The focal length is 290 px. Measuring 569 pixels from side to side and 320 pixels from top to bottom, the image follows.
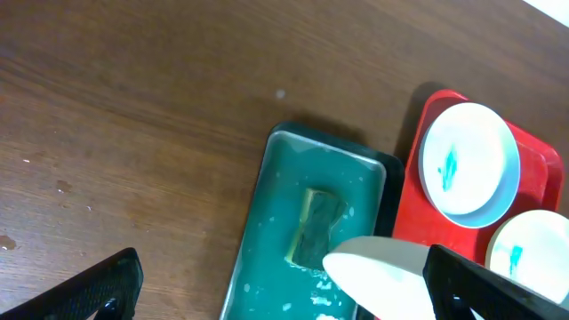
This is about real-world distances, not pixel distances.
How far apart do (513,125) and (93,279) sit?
1.930ft

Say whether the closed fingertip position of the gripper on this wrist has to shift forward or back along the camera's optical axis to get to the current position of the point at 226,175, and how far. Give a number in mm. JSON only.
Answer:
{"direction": "forward", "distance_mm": 254}

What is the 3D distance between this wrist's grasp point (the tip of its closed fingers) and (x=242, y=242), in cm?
25.7

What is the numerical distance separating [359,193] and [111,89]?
0.326 metres

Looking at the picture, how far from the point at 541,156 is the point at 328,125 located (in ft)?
1.338

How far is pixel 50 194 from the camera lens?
0.297 m

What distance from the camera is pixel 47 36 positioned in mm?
305

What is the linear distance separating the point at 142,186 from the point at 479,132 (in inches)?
19.48

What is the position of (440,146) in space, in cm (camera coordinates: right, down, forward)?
(23.6, -2.2, 43.7)

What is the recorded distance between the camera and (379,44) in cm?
42.7

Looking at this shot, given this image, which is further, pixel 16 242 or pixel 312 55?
pixel 312 55

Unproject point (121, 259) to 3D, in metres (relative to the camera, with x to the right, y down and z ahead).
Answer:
(-0.049, 0.029, 0.085)

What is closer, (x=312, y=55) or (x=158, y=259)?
(x=158, y=259)

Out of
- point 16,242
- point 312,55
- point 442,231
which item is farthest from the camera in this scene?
point 442,231

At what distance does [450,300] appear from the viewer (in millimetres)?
83

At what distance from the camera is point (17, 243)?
28.7cm

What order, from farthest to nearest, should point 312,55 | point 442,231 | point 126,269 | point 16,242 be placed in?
point 442,231 > point 312,55 > point 16,242 > point 126,269

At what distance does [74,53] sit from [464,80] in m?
0.548

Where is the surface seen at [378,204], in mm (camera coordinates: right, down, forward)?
(127, 60, 394)

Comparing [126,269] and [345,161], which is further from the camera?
[345,161]

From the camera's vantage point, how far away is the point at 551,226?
1.544 feet

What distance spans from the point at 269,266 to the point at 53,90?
0.308 m

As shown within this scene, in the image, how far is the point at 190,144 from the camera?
340mm

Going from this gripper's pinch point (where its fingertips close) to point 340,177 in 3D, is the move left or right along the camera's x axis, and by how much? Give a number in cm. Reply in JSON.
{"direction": "right", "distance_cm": 7.3}

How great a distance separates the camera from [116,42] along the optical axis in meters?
0.325

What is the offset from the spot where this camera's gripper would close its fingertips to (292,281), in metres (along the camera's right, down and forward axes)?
(0.009, 0.115, 0.260)

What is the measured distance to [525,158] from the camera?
1.611 ft
